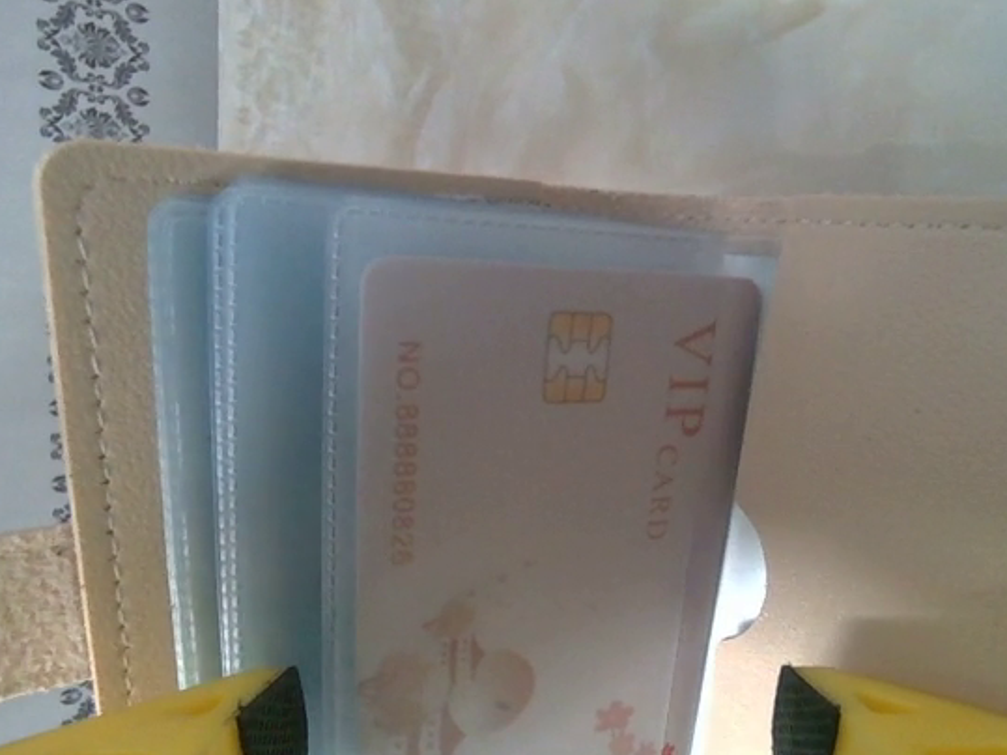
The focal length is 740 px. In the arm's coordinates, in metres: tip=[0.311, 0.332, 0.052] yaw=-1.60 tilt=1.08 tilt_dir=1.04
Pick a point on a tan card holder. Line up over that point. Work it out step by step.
Tan card holder: at (936, 473)
Where the gripper would land: (737, 656)
Offset right in the picture ≈ 0.031 m
Offset up in the picture ≈ 0.030 m
Picture right, in the arm's axes = (cos(yaw), sin(yaw)) = (cos(-1.60), sin(-1.60)) = (-0.029, -1.000)
Picture up, in the arm's axes = (-sin(yaw), cos(yaw)) = (1.000, -0.029)
Move = offset right * picture right + offset up * picture up = 0.031 * (-0.029, -1.000) + 0.030 * (1.000, -0.029) = (0.029, -0.032) m
Goal = tip + move = (0.311, 0.332) + (0.029, -0.032) = (0.340, 0.300) m
Distance to move = sqrt(0.029^2 + (-0.032)^2) = 0.043 m
Lined up before the move (within 0.02 m)? 0.043 >= 0.02, so no
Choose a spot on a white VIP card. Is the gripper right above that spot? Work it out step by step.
White VIP card: at (550, 423)
Where the gripper would land: (737, 656)
Offset right in the picture ≈ -0.002 m
Offset up in the picture ≈ 0.035 m
Picture right, in the arm's axes = (cos(yaw), sin(yaw)) = (cos(-1.60), sin(-1.60)) = (-0.029, -1.000)
Picture up, in the arm's axes = (-sin(yaw), cos(yaw)) = (1.000, -0.029)
Move = offset right * picture right + offset up * picture up = -0.002 * (-0.029, -1.000) + 0.035 * (1.000, -0.029) = (0.035, 0.001) m
Goal = tip + move = (0.311, 0.332) + (0.035, 0.001) = (0.346, 0.333) m
Distance to move = sqrt(0.035^2 + 0.001^2) = 0.035 m
Lined up (within 0.02 m)? 0.035 >= 0.02, so no
